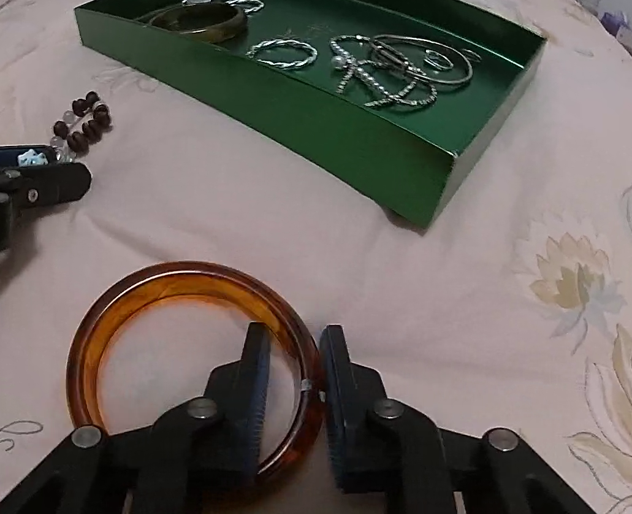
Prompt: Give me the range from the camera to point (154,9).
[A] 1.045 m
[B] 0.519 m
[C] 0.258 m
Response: [C] 0.258 m

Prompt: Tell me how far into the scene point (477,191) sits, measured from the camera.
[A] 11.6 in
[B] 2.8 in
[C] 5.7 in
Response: [C] 5.7 in

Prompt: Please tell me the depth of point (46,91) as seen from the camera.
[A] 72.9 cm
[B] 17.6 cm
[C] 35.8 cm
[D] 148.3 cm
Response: [B] 17.6 cm

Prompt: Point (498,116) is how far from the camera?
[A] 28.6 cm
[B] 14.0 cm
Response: [B] 14.0 cm

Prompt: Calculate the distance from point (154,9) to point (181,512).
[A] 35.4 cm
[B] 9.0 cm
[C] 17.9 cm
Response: [A] 35.4 cm

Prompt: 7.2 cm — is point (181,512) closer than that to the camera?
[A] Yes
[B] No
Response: [A] Yes

